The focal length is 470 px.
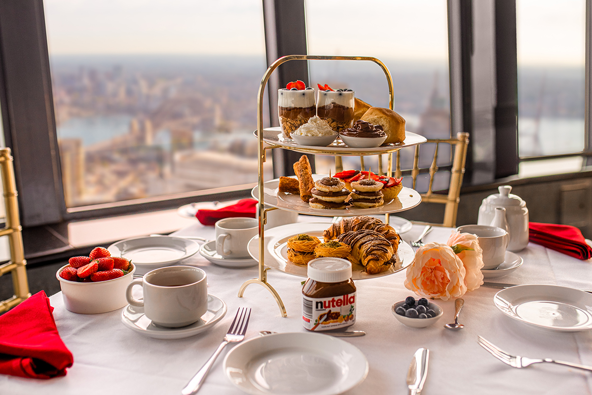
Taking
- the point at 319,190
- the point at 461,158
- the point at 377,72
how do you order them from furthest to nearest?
the point at 377,72 > the point at 461,158 > the point at 319,190

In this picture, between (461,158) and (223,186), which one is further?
(223,186)

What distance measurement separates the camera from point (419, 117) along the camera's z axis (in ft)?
9.89

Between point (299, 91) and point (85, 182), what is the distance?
5.05ft

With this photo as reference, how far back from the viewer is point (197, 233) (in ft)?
5.02

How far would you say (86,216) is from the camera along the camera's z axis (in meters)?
2.17

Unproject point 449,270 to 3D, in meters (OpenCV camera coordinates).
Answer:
(0.31, 0.15, 0.96)

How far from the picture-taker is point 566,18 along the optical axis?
3277mm

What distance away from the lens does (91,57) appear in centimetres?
214

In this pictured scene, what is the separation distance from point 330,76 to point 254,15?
536 millimetres

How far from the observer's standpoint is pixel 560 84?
3357mm

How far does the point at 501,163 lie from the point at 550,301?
7.39ft

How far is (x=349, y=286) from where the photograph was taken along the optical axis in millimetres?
861

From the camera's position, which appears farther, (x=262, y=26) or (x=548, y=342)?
(x=262, y=26)

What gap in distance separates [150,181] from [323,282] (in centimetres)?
172

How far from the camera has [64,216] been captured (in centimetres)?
212

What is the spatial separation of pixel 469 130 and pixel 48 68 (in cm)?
239

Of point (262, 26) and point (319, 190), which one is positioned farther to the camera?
point (262, 26)

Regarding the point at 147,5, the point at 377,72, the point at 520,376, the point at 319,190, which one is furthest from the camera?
the point at 377,72

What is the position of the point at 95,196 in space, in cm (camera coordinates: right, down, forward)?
(-95, -1, 222)

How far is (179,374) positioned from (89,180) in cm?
168

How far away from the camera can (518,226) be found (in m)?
1.27

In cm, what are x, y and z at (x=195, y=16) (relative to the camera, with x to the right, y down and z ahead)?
(-50, -90, 235)
